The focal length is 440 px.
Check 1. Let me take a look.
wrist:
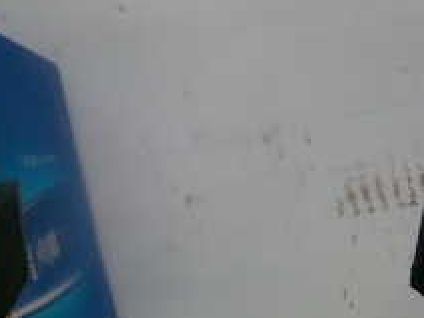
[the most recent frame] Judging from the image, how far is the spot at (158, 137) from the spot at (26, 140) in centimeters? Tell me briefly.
Estimated: 12.0 cm.
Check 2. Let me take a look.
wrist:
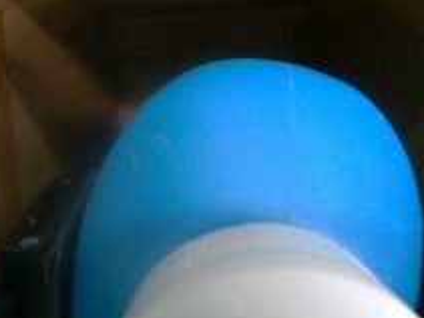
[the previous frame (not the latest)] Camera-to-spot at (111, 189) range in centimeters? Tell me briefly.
That's 34.3 cm.
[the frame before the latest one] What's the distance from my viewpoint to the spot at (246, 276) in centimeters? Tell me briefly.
34.9 cm from the camera.
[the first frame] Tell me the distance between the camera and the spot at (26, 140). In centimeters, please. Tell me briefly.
Somewhere near 23.9 cm.
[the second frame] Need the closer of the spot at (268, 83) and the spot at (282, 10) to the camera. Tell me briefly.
Going with the spot at (268, 83).
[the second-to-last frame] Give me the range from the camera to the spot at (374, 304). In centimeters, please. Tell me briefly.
It's about 35.3 cm away.
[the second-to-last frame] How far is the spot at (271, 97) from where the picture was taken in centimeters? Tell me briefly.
34.1 cm, roughly.
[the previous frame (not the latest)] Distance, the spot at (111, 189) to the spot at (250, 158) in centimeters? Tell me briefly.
I get 11.2 cm.
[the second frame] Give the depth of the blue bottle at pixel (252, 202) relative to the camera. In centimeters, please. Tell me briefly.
6.9 cm or so.
